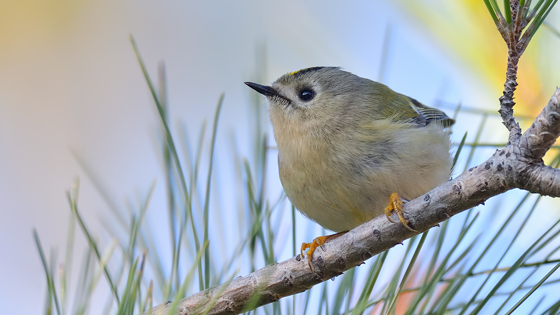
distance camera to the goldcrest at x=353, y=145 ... 9 inches
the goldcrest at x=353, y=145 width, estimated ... 2 inches
